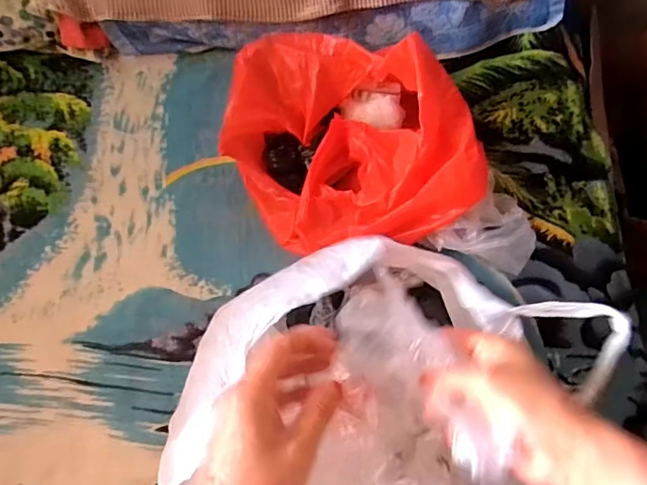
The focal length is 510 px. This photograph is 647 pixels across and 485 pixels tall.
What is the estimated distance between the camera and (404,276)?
54.8 centimetres

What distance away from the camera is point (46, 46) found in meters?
0.715

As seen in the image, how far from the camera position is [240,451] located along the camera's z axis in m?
0.292

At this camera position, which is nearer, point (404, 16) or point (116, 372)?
point (116, 372)

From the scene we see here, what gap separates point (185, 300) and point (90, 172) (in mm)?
226

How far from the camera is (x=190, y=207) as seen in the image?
66.6 centimetres

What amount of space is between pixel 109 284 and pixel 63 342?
82 mm

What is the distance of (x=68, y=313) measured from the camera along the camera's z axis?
24.30 inches

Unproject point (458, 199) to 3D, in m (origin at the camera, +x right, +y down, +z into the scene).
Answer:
(0.144, -0.046, 0.539)

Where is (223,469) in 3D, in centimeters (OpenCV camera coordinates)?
(-5.7, 12.8, 29.1)

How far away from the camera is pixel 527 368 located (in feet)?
1.072

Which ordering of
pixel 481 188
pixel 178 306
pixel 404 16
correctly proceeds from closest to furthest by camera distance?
pixel 481 188, pixel 178 306, pixel 404 16

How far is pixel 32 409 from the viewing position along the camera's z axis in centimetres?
57.2

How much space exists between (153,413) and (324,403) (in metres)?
0.321

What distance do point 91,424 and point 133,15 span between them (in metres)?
0.521

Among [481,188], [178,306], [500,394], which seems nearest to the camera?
[500,394]

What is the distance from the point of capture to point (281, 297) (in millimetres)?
391

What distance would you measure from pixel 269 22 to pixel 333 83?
0.171 m

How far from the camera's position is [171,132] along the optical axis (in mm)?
707

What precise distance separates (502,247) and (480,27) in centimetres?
32.7

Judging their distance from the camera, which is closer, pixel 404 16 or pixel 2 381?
pixel 2 381

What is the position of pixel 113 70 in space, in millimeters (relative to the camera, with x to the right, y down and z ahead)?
(-301, -247, 742)

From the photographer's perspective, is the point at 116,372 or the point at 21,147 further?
the point at 21,147
